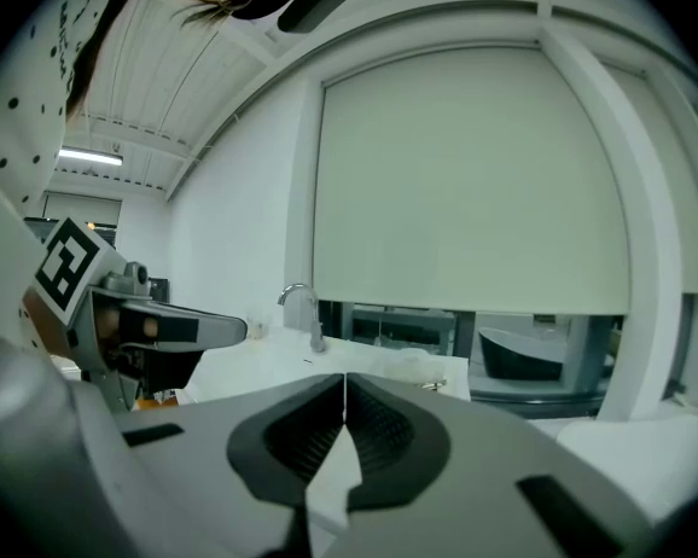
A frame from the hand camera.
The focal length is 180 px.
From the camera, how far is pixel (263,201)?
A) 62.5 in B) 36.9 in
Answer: B
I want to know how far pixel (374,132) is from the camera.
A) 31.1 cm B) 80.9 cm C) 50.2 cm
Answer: B
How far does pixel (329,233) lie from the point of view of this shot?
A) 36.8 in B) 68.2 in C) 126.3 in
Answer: A
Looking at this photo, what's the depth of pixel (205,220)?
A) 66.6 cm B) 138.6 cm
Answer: B
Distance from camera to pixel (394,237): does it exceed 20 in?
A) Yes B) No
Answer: A
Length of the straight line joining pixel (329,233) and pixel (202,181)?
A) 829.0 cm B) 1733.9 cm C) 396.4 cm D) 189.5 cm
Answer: D
